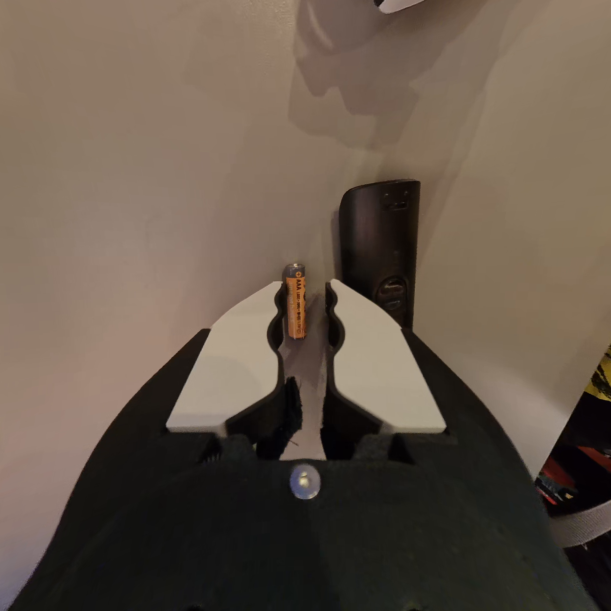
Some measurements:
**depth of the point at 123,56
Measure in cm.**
Depth: 9.8 cm.

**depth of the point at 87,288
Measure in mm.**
122 mm or so.

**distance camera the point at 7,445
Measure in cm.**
Maybe 13.7 cm.

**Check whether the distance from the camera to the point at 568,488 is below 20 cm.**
no

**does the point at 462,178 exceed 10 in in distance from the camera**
no

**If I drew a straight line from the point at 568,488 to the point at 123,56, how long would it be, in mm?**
About 693 mm apart.

